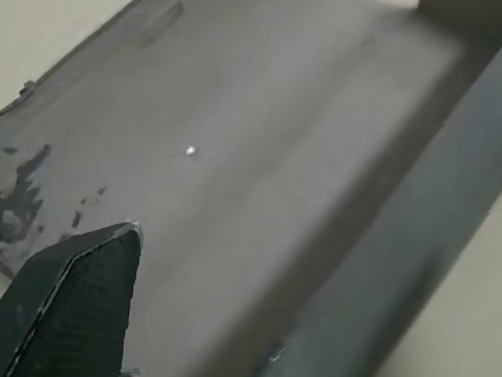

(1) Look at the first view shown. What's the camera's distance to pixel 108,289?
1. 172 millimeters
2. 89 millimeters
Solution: 2
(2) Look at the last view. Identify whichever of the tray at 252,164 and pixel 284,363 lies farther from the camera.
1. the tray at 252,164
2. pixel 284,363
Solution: 1
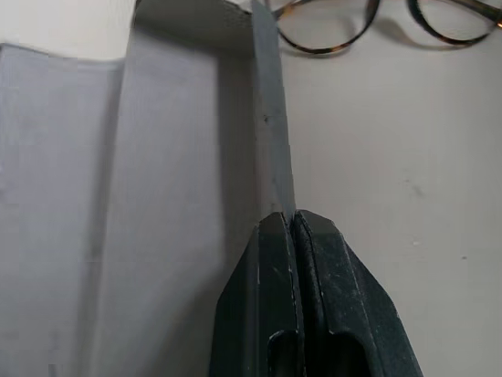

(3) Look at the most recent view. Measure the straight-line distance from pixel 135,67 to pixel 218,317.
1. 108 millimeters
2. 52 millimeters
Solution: 1
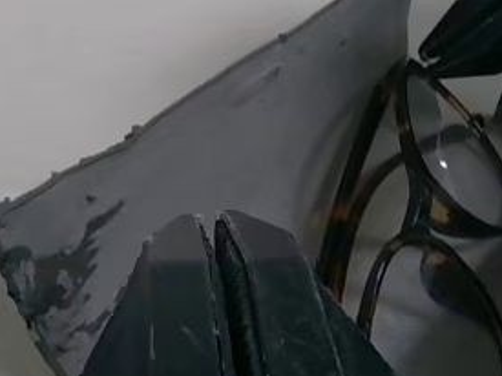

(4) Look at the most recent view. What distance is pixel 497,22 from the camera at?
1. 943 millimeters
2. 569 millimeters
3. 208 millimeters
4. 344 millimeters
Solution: 3
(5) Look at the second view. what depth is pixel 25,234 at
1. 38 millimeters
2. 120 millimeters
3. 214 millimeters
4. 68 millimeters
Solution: 2
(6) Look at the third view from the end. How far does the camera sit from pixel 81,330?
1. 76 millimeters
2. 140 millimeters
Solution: 1
